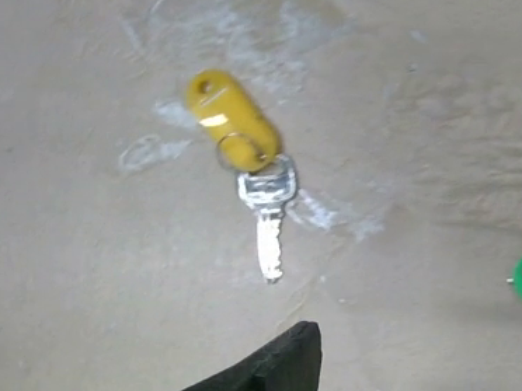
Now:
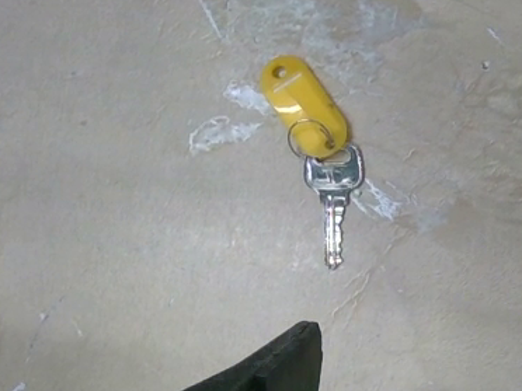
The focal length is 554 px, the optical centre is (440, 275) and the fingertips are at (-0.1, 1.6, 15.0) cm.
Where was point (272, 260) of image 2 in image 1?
[211, 278]
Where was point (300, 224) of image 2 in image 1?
[238, 240]
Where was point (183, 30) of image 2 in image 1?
[105, 49]
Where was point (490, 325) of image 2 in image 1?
[434, 330]
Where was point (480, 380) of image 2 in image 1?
[428, 386]
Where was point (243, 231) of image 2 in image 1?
[180, 250]
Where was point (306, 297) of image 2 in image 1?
[248, 313]
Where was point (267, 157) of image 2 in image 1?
[199, 174]
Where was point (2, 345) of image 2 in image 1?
out of view
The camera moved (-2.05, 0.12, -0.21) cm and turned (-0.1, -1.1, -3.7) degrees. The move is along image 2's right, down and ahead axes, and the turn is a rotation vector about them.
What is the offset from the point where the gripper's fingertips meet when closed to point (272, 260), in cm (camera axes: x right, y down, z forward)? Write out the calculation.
Match in image 1: (211, 278)
Lens distortion: small
Corrected for the turn = (211, 278) rotated by (0.1, 1.1, 3.7) degrees = (224, 263)
Shift in x = 224 - 272 = -48 px
Pixels from centre = 224 - 440 = -216 px
Depth = (focal length * move right - pixels from centre * move ahead) / shift = (554 * (-2.05) - (-216) * (-0.21)) / (-48) = (-1135.7 - 45.36) / (-48) = -1181.06 / (-48) = 24.6 cm
Right of the camera = (x - centre x) * depth / focal length = (272 - 440) * 24.6 / 554 = -7.5 cm
Down from the camera = (y - centre y) * depth / focal length = (260 - 275) * 24.6 / 554 = -0.7 cm
From the fingertips = (right, down, depth) - fingertips = (-7.5, -0.7, 24.6) - (-0.1, 1.6, 15.0) = (-7.4, -2.3, 9.6) cm
Between the fingers? no
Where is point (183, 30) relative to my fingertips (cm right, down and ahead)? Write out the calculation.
Match in image 1: (105, 49)
Lens distortion: small
Corrected for the turn = (105, 49) rotated by (0.1, 1.1, 3.7) degrees = (134, 30)
Shift in x = 134 - 183 = -49 px
Pixels from centre = 134 - 440 = -306 px
Depth = (focal length * move right - pixels from centre * move ahead) / shift = (554 * (-2.05) - (-306) * (-0.21)) / (-49) = (-1135.7 - 64.26) / (-49) = -1199.96 / (-49) = 24.5 cm
Right of the camera: about -11.6 cm
Down from the camera: about -11.0 cm
From the fingertips = (right, down, depth) - fingertips = (-11.6, -11.0, 24.5) - (-0.1, 1.6, 15.0) = (-11.5, -12.6, 9.5) cm
Between the fingers? no
